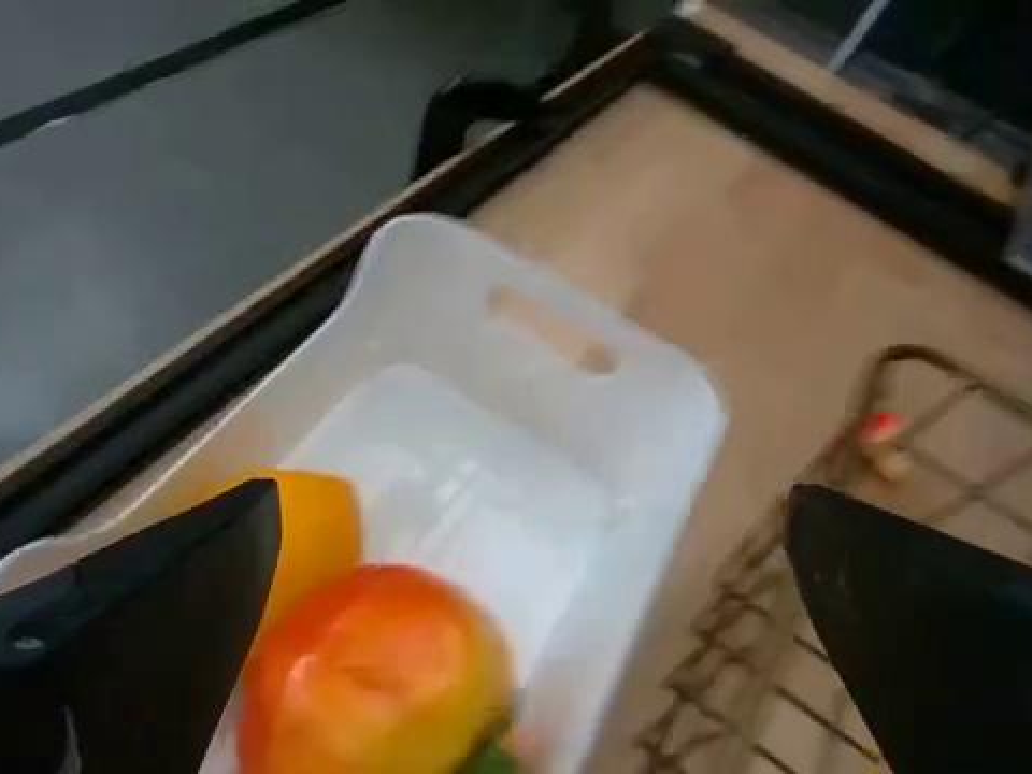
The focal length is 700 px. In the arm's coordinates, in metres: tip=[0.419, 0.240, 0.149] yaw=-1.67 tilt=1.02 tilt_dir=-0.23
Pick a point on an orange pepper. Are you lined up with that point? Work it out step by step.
Orange pepper: at (370, 671)
Where the gripper would land, going straight down: (444, 672)
Error right in the image ~ -0.018 m
Error up in the image ~ -0.001 m
Image right, in the arm's axes = (cos(yaw), sin(yaw)) = (cos(-1.67), sin(-1.67)) = (-0.099, -0.995)
Image up, in the arm's axes = (-sin(yaw), cos(yaw)) = (0.995, -0.099)
Move = error right * image right + error up * image up = -0.018 * (-0.099, -0.995) + (-0.001) * (0.995, -0.099) = (0.001, 0.018) m
Goal = tip + move = (0.419, 0.240) + (0.001, 0.018) = (0.420, 0.258) m
Length of the move = sqrt(0.001**2 + 0.018**2) = 0.018 m
Lined up (within 0.02 m)? 0.018 < 0.02, so yes
